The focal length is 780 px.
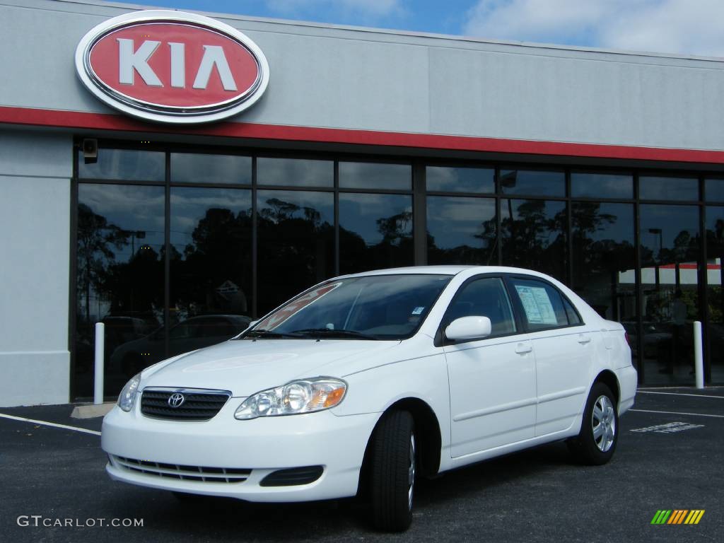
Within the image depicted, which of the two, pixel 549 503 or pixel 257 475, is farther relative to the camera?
pixel 549 503

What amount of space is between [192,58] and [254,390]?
807 centimetres

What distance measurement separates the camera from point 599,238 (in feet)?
44.1

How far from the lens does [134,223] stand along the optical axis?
1149 centimetres

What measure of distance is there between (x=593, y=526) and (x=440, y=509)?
901 mm

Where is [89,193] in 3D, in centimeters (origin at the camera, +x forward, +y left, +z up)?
(1141, 397, 114)

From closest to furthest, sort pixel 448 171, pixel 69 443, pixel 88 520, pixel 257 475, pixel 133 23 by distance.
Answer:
pixel 257 475, pixel 88 520, pixel 69 443, pixel 133 23, pixel 448 171

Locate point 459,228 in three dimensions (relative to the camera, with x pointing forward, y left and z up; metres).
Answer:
(12.88, -1.60, 0.70)

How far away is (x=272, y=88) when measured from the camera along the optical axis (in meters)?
11.5

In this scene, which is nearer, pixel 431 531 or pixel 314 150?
pixel 431 531

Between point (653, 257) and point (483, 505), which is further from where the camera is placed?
point (653, 257)

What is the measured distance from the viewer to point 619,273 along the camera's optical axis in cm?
1348

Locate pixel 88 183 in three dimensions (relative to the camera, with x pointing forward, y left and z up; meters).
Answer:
(11.38, 3.97, 1.28)

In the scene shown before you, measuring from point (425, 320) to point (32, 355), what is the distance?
7.74m

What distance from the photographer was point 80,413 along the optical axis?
9430mm

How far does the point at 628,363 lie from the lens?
677cm

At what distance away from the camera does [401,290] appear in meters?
5.38

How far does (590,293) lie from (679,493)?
27.5 ft

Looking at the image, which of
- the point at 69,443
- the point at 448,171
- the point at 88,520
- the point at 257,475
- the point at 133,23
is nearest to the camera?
the point at 257,475

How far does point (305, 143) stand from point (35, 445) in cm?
599

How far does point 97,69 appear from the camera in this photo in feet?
35.1

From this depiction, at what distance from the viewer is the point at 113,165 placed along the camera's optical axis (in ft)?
37.9

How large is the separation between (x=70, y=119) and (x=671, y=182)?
10.1 meters
